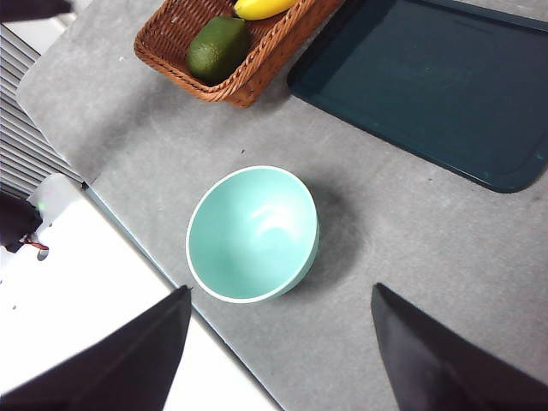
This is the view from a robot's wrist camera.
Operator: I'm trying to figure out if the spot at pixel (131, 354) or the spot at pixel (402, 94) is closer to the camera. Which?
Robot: The spot at pixel (131, 354)
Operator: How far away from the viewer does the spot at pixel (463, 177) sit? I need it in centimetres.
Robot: Approx. 32.8 cm
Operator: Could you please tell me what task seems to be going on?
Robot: Possibly moving produce between containers
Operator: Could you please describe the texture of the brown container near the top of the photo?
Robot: It has a woven, wicker-like texture.
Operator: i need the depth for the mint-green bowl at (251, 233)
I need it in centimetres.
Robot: Approx. 37.7 cm
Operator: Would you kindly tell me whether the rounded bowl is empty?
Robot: Yes, it looks empty.
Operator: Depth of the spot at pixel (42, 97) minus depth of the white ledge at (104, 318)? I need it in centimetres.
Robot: Approx. 22.3 cm
